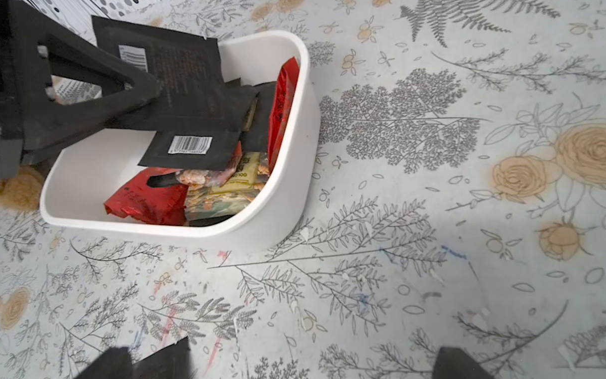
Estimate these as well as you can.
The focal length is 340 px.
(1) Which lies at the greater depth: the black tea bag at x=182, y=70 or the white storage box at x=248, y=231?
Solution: the black tea bag
